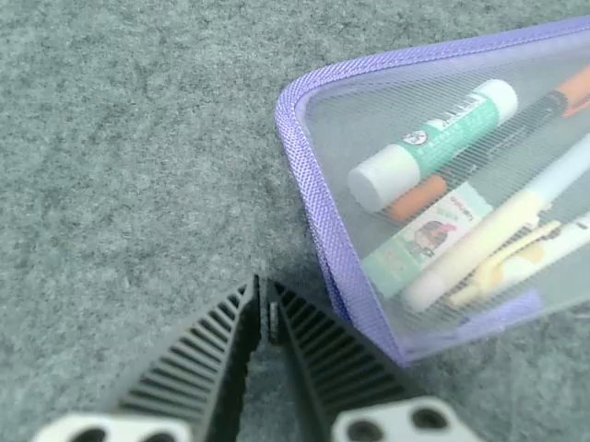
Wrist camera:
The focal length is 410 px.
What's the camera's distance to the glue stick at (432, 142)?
18.3cm.
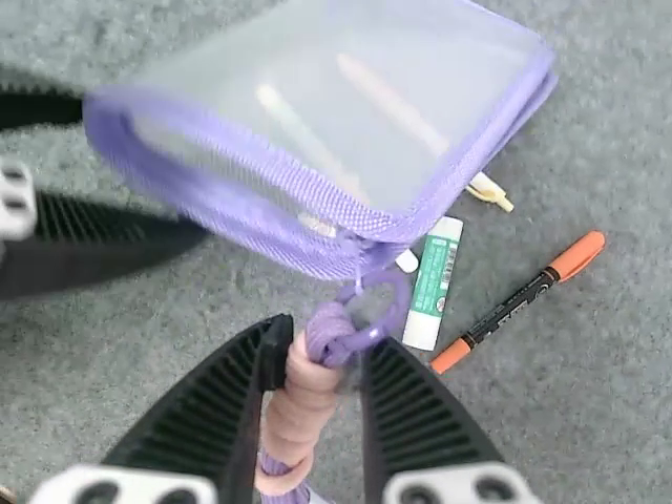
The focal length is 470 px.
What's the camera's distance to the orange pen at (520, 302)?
30.4cm.
